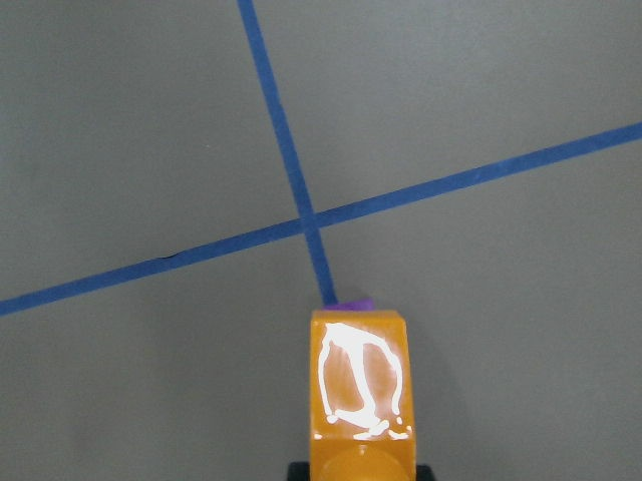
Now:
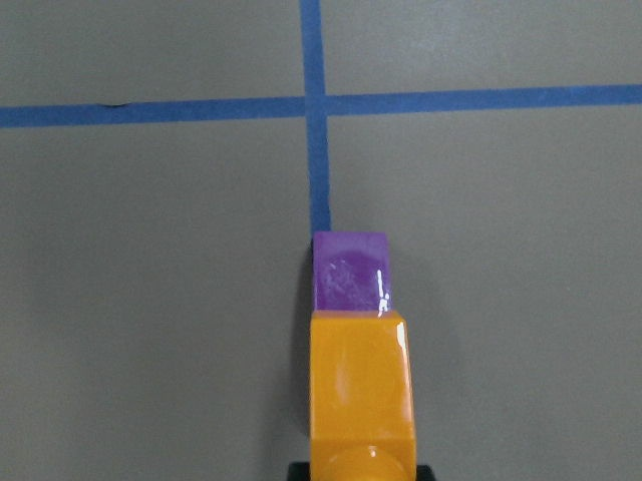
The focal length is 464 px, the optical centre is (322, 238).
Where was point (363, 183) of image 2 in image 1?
[356, 272]
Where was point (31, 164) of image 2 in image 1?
[123, 310]
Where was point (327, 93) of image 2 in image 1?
[315, 212]
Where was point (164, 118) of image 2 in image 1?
[205, 257]
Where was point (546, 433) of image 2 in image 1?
[537, 434]
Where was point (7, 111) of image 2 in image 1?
[99, 276]
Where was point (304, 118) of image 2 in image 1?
[303, 234]
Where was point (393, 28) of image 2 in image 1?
[353, 151]
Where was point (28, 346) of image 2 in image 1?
[149, 438]
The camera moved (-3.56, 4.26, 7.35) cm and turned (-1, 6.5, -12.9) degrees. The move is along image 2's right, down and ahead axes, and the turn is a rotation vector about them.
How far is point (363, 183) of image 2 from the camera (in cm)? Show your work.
Match in image 1: (356, 272)
Lens distortion: small
With the camera's turn undone = (356, 272) rotated by (1, -6.5, 12.9) degrees = (296, 265)
Shift in y = 265 - 183 = 82 px
Pixels from centre = 265 - 238 = 27 px
Depth = (focal length * move down - pixels from centre * move ahead) / shift = (464 * 4.26 - 27 * 7.35) / 82 = (1976.64 - 198.45) / 82 = 1778.19 / 82 = 21.7 cm
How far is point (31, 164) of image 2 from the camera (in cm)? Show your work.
Match in image 1: (123, 310)
Lens distortion: small
With the camera's turn undone = (123, 310) rotated by (1, -6.5, 12.9) degrees = (47, 251)
Shift in y = 251 - 164 = 87 px
Pixels from centre = 251 - 238 = 13 px
Depth = (focal length * move down - pixels from centre * move ahead) / shift = (464 * 4.26 - 13 * 7.35) / 87 = (1976.64 - 95.55) / 87 = 1881.09 / 87 = 21.6 cm
